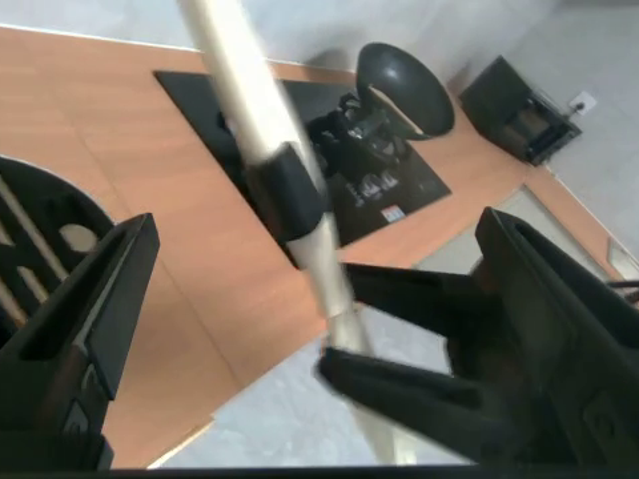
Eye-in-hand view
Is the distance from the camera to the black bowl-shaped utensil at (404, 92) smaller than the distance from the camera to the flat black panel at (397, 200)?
No.
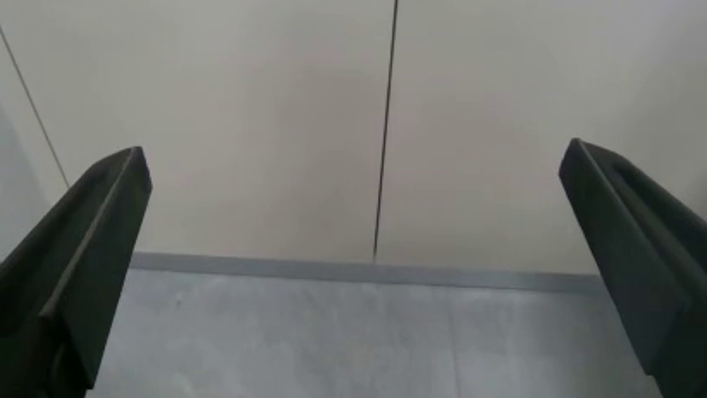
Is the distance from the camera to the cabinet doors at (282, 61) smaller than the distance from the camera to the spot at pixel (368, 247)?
Yes.
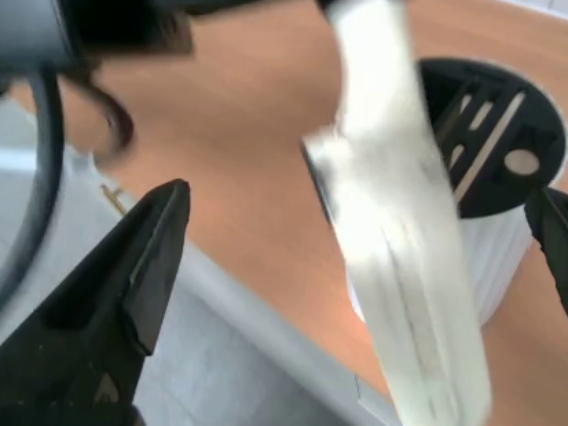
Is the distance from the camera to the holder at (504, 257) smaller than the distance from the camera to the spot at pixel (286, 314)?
Yes.
